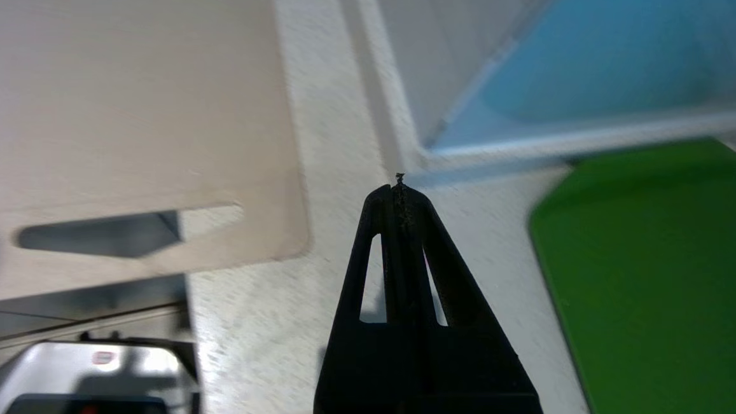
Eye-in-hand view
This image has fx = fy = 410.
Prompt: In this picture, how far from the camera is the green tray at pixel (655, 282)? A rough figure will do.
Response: 392mm

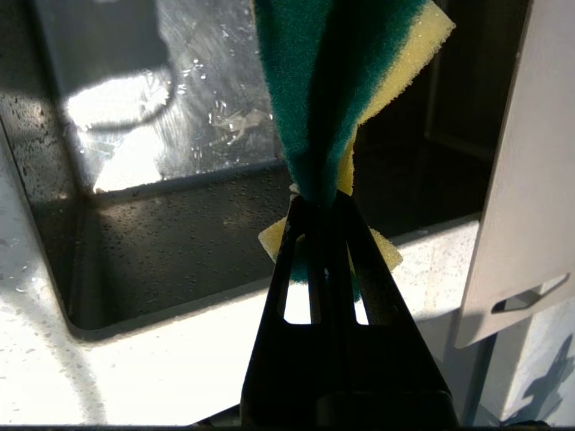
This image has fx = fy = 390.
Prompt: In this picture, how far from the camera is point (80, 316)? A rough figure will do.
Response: 241mm

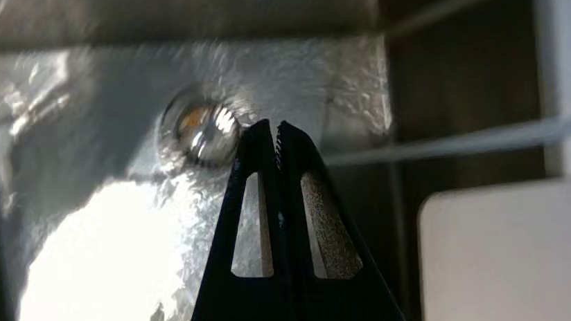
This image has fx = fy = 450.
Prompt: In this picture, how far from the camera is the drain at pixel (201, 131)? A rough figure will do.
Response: 528mm

